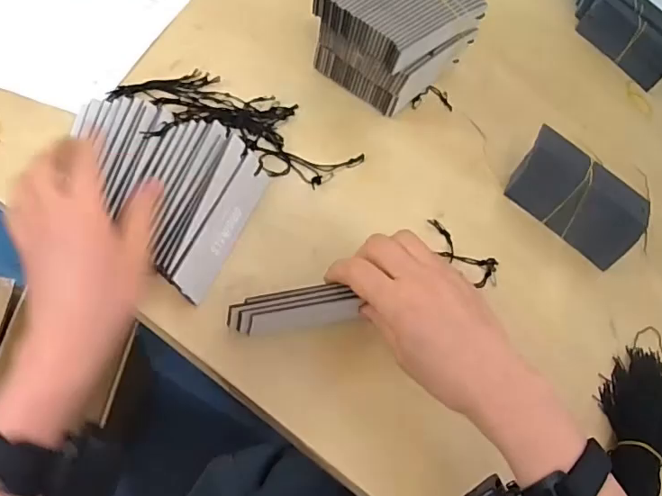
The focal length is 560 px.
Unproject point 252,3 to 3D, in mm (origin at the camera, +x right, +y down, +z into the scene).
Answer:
(-69, -274, 576)

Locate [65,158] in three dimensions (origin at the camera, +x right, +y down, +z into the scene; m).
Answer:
(-0.162, -0.061, 0.317)

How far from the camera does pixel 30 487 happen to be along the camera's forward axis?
25.0 centimetres

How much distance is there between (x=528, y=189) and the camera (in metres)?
0.509

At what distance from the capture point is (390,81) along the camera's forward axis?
18.80 inches

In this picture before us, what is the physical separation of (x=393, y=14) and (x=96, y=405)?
632mm

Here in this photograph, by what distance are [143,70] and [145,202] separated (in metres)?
0.219

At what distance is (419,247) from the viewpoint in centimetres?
37.8

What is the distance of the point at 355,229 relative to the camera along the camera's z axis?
0.457 meters

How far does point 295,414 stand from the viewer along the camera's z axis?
372 mm

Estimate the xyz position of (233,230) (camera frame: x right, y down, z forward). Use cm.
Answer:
(-7.4, -1.3, 41.8)

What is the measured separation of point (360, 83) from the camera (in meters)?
0.506

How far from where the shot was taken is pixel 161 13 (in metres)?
0.528

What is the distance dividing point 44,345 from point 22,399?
33mm

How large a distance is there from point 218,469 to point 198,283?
0.341 m

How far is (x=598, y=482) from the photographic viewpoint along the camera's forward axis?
26.9 cm
